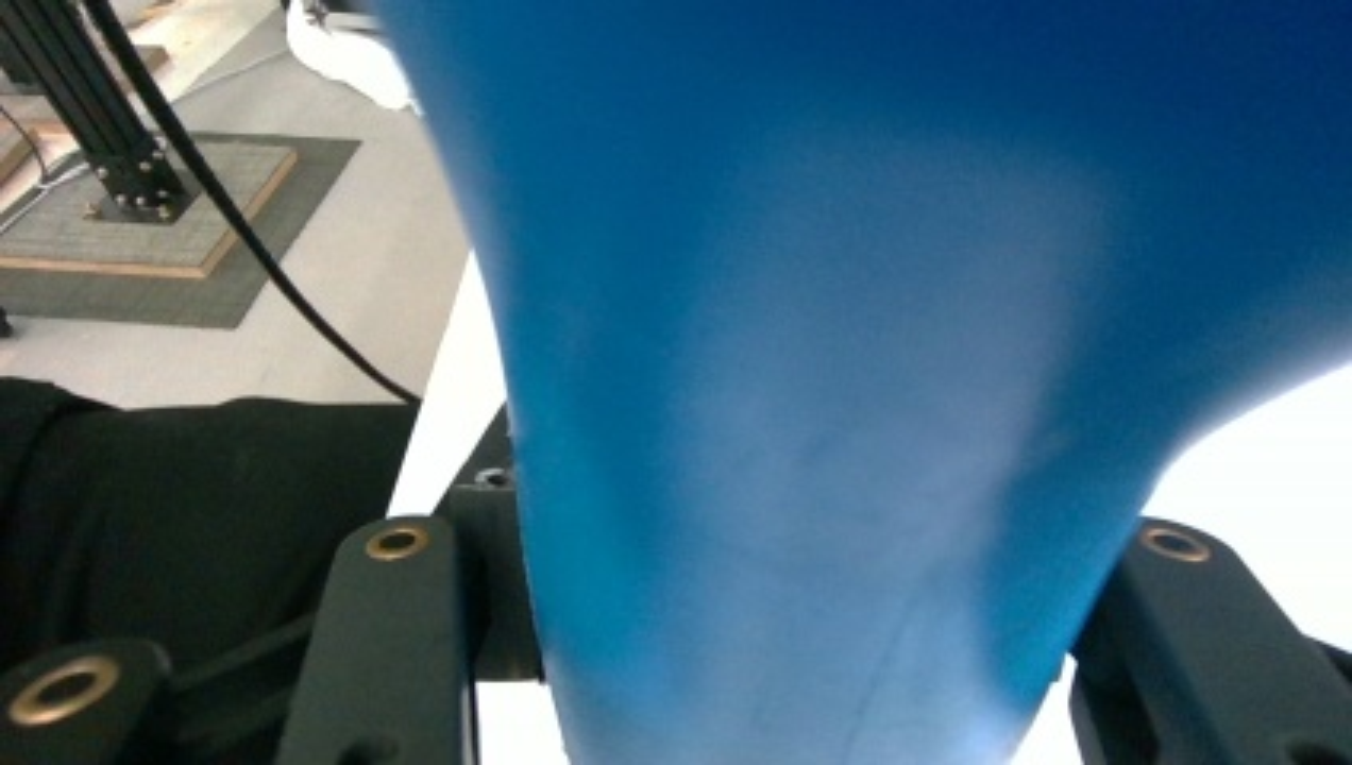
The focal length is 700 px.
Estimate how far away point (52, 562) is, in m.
0.301
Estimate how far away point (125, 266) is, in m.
1.300
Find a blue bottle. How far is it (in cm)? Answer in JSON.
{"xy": [830, 320], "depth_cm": 4.5}
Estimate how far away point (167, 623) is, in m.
0.309
